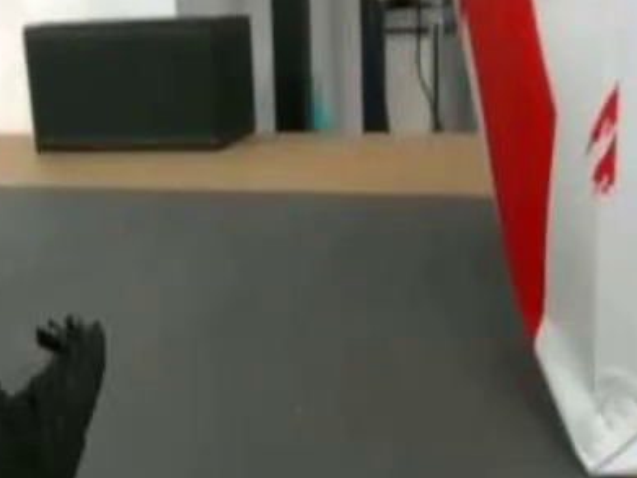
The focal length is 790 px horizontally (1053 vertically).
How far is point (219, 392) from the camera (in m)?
0.334
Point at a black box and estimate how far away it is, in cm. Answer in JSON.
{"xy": [114, 84], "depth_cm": 78.3}
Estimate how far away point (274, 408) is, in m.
0.317
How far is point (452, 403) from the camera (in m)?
0.313
